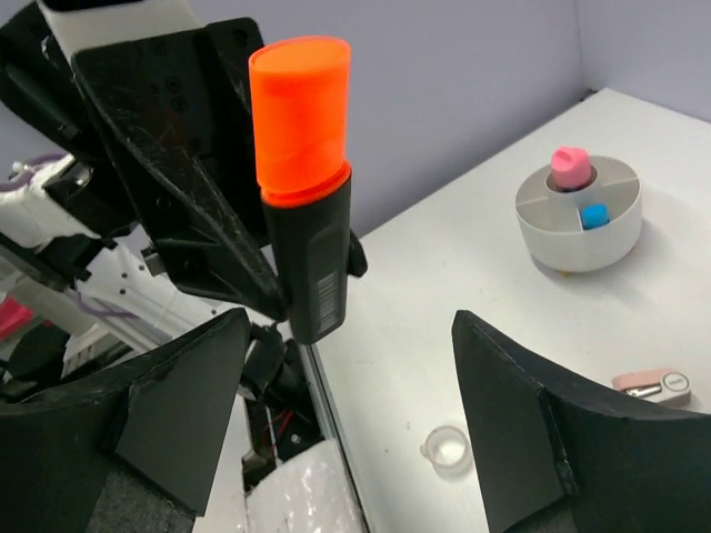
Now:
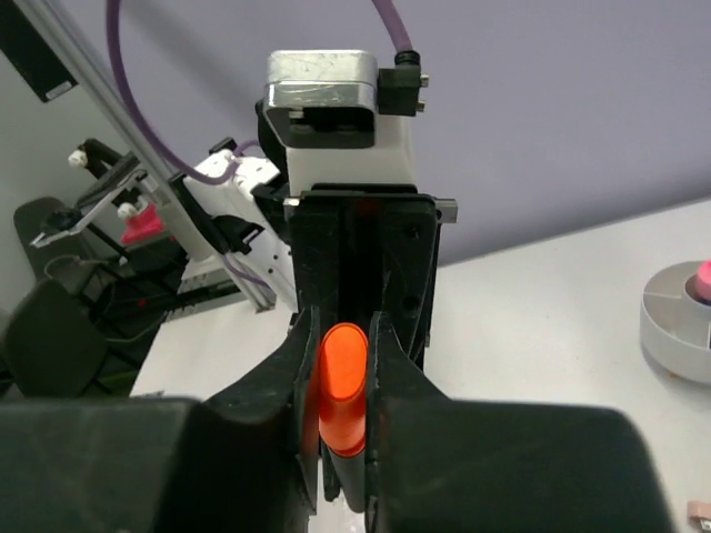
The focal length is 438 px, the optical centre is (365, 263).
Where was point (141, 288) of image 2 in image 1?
hidden
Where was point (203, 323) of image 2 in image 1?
hidden
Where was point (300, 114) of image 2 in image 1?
moved
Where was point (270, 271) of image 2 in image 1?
[123, 292]
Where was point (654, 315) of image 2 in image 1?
[532, 221]
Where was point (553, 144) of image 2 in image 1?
[400, 102]
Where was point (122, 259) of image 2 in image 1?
[6, 374]
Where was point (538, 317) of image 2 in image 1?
[435, 267]
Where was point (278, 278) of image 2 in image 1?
[135, 297]
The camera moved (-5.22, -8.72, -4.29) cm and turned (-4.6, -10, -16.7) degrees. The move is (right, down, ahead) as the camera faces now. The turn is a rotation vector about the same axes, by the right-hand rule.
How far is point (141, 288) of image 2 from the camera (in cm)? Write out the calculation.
Match in image 1: hidden, so can't triangulate
Estimated depth ≈ 272.9 cm
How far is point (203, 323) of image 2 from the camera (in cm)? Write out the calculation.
Match in image 1: hidden, so can't triangulate
Estimated depth ≈ 101.5 cm
